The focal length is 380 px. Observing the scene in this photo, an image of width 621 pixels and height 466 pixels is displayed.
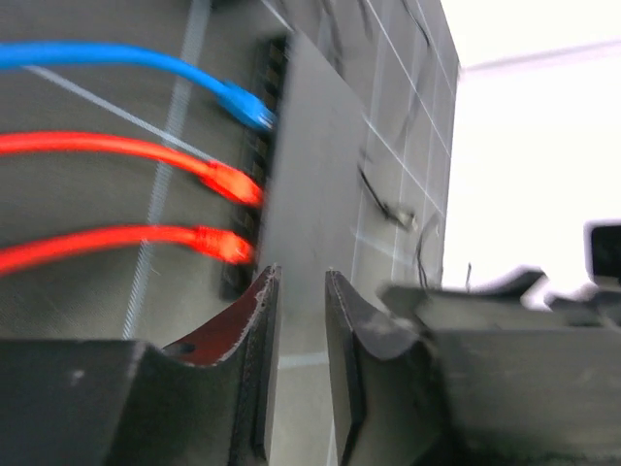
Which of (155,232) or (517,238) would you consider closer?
(155,232)

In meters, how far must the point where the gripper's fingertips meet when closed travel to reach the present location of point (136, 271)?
0.074

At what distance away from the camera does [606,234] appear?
9.61 inches

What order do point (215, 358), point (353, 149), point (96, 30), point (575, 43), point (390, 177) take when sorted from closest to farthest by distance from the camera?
point (215, 358) < point (96, 30) < point (353, 149) < point (390, 177) < point (575, 43)

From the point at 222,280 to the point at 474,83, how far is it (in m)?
0.716

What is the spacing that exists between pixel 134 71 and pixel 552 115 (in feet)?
2.333

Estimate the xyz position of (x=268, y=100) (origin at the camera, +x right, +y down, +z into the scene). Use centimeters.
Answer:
(-2.5, -7.6, 21.6)

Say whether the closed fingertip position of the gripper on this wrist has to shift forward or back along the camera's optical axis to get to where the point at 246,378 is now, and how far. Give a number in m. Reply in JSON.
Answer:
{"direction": "back", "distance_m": 0.071}

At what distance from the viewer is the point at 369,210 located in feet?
1.223

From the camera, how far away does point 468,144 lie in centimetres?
71.6

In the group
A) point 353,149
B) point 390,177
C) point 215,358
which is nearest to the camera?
point 215,358

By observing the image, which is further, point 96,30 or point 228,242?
point 228,242

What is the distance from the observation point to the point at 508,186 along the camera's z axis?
2.183 ft

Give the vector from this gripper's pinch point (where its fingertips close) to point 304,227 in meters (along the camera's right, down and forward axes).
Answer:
(-0.001, -0.023, 0.080)

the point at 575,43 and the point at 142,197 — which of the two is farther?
the point at 575,43

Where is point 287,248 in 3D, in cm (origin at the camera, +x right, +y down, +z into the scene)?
(-1.3, 0.7, 21.5)

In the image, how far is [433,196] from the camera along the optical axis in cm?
57.4

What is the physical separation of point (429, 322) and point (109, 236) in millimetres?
144

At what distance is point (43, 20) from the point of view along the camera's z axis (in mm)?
131

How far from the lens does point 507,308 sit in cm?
18.4

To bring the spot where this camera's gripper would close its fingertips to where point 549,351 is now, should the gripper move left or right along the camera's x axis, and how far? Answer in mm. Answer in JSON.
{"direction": "right", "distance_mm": 24}

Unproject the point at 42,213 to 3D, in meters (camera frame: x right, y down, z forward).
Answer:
(-0.095, -0.008, 0.132)

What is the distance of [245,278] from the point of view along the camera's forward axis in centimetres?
20.1

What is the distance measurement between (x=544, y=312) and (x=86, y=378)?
0.201 metres

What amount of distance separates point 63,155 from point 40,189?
0.015 meters

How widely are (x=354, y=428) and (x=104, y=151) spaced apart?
13.7 centimetres

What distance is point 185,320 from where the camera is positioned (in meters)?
0.188
